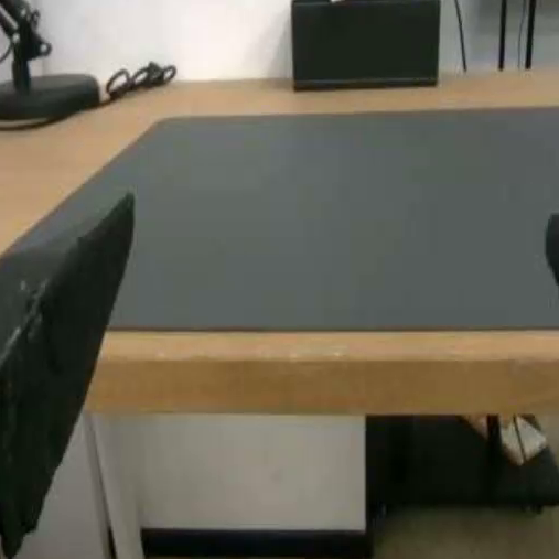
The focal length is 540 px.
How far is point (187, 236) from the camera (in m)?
0.360
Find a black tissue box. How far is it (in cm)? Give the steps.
Position in the image: (364, 42)
Edges: (293, 42), (439, 37)
Apparent span = sqrt((439 - 293)^2 + (42 - 37)^2) = 146 px
True span ≈ 20.3 cm
Distance = focal length * true span / apparent span = 540 * 20.3 / 146 = 75.1 cm
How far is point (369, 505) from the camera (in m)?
1.151
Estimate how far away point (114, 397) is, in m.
0.278
